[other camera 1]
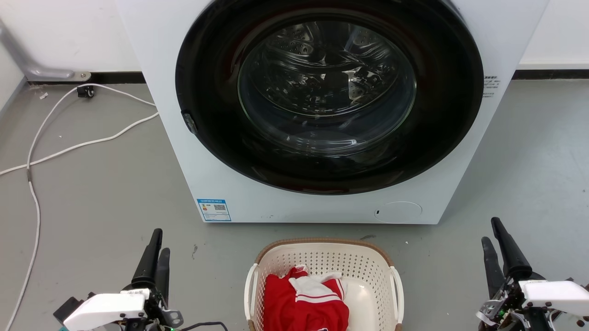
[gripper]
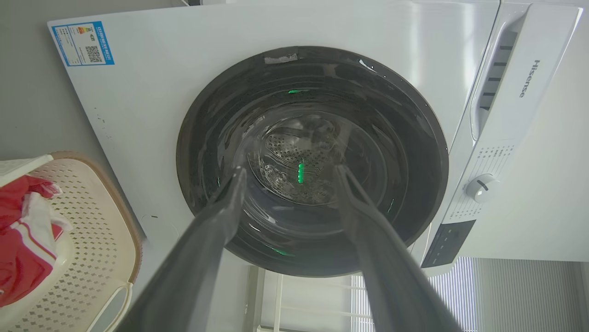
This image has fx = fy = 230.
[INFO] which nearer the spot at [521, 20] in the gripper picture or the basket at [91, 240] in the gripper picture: The spot at [521, 20] in the gripper picture
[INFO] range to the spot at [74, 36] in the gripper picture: 393 mm
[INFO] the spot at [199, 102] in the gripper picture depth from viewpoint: 378 mm
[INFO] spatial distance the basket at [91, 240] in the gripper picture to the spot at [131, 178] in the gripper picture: 149 mm
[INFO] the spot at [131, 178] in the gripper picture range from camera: 534 mm
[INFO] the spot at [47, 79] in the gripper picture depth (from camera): 406 mm
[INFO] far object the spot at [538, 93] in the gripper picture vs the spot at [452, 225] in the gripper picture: The spot at [452, 225] in the gripper picture
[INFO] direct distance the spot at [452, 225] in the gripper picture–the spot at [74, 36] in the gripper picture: 844 mm
